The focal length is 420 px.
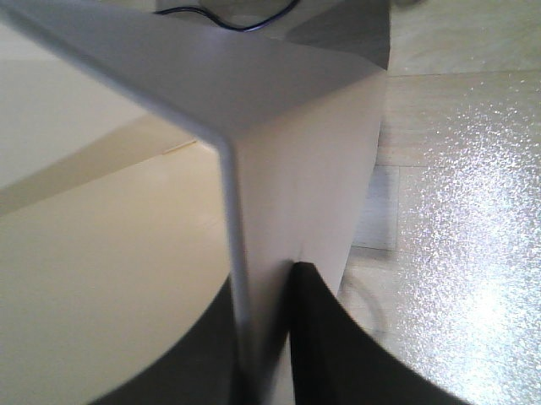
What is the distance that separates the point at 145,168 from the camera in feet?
1.64

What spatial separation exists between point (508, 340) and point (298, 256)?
0.56 meters

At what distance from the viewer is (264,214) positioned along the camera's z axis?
0.09 metres

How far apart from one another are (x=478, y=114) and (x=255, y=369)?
0.56m

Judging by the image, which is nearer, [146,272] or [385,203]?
[146,272]

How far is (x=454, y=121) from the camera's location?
576 millimetres

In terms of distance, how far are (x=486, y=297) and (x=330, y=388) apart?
23.38 inches

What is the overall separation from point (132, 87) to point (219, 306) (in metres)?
0.05

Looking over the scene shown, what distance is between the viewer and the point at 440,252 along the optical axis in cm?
59.4

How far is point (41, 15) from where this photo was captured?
0.365 ft

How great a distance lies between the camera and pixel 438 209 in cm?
59.1

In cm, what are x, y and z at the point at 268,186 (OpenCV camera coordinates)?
(-0.1, 0.0, 9.0)

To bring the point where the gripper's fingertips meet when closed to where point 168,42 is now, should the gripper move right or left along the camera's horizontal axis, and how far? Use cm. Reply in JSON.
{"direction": "left", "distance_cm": 3.2}

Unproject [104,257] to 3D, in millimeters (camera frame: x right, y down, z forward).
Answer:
(-129, 55, 328)

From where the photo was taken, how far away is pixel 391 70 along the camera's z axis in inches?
23.88

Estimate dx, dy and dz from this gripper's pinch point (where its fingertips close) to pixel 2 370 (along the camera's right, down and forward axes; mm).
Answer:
(-133, 62, 89)

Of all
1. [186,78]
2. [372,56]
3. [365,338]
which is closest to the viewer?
[365,338]

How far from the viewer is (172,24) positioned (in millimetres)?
172

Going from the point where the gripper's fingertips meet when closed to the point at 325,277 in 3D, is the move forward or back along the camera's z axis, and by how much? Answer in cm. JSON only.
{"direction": "forward", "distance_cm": 7.8}

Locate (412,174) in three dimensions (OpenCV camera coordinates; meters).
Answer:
(0.203, -0.019, 0.601)

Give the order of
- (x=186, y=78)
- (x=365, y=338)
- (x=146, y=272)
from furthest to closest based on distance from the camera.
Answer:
(x=146, y=272) → (x=186, y=78) → (x=365, y=338)

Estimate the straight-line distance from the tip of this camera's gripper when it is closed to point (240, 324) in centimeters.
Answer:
3.5

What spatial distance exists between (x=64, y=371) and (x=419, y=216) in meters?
0.50

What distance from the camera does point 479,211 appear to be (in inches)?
22.44

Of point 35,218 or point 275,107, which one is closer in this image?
point 275,107

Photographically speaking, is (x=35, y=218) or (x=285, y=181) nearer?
(x=285, y=181)

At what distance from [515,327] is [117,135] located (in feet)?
1.80
